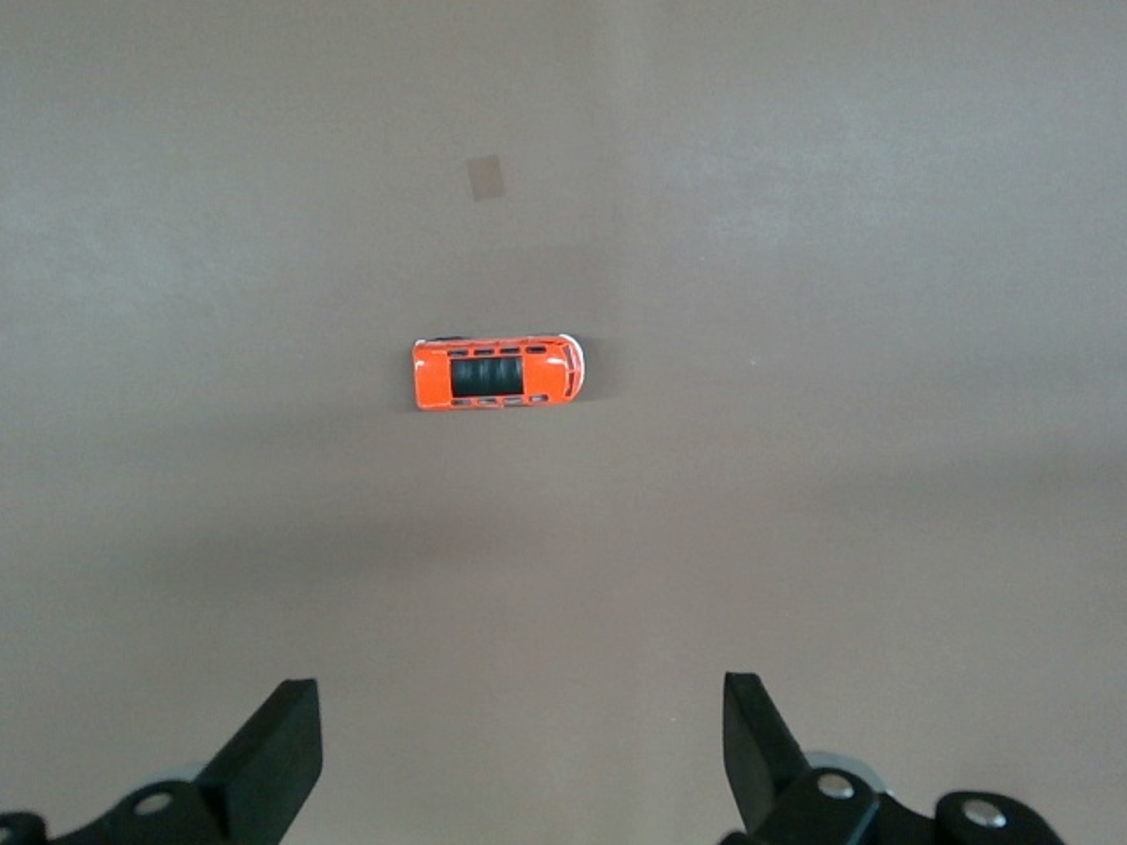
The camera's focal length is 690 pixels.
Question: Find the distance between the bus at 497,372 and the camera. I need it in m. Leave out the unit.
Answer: 0.479

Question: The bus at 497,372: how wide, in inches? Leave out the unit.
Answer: 1.9

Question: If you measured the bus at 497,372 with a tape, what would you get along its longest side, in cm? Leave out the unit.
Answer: 12.1

